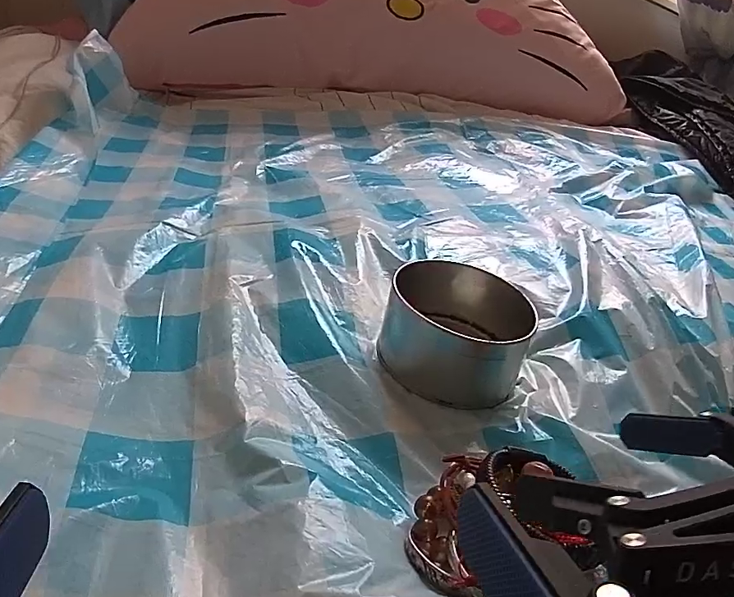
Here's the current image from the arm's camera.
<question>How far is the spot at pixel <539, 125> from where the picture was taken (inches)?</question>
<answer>36.0 inches.</answer>
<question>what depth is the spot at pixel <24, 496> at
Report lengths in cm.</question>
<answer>8.1 centimeters.</answer>
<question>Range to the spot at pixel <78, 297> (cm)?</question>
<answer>30.5 centimeters.</answer>
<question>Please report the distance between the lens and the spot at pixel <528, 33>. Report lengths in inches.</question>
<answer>36.0 inches.</answer>
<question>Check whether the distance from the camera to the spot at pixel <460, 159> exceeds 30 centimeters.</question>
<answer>Yes.</answer>
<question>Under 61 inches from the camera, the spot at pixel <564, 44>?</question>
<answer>Yes.</answer>
